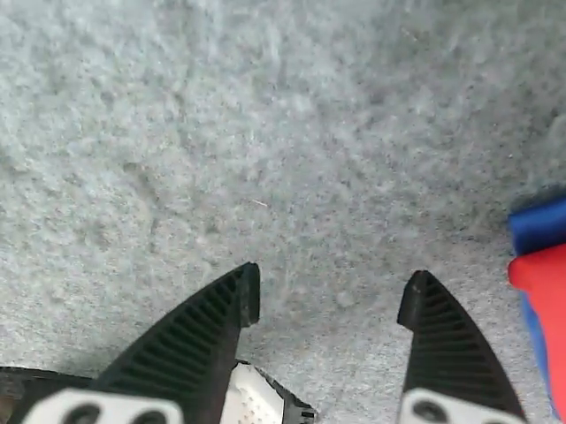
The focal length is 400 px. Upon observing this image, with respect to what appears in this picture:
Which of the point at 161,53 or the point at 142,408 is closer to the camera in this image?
the point at 142,408

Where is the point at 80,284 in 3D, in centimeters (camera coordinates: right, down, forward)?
(-12.1, 4.2, 23.1)

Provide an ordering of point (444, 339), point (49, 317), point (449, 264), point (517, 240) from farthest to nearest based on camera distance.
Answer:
point (49, 317)
point (449, 264)
point (517, 240)
point (444, 339)

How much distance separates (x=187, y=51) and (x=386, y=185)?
97mm

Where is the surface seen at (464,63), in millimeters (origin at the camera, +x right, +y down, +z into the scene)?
(61, -53, 141)

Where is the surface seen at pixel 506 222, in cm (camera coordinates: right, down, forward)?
(9.6, 0.4, 17.9)

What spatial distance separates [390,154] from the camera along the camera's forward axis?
0.165 metres

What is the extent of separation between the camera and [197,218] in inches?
7.63

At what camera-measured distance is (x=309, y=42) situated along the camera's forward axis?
0.466 ft

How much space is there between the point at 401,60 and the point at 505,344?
17.6 cm

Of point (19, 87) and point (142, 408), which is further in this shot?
point (19, 87)

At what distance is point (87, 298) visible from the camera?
0.779ft

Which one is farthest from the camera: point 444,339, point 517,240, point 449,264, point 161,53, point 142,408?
point 449,264

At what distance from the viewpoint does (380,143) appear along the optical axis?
6.40 inches

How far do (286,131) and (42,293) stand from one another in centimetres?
18.5

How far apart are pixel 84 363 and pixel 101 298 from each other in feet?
0.261

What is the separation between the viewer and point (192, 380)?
0.087 m

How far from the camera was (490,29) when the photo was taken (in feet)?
0.440

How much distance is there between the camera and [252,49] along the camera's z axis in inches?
5.73

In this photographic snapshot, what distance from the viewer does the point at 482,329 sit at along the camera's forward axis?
22.3cm

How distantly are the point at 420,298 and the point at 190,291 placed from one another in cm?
14.7

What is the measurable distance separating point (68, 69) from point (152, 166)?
4.9 cm
